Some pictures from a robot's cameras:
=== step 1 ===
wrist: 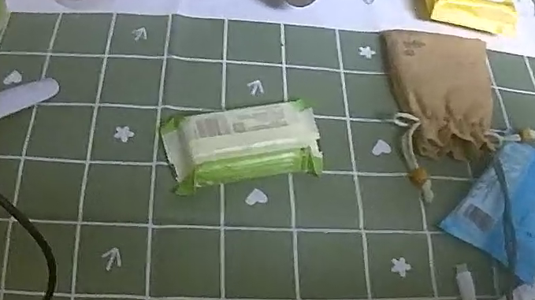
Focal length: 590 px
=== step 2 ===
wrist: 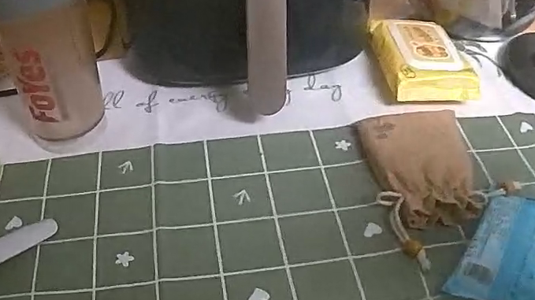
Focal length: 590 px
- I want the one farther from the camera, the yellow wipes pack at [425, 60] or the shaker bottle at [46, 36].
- the yellow wipes pack
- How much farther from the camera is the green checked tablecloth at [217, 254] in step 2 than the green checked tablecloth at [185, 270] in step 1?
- 2.7 inches
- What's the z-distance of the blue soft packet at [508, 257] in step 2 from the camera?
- approximately 17.0 inches
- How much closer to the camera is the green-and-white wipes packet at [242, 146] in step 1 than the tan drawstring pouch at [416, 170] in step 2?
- 3.4 inches
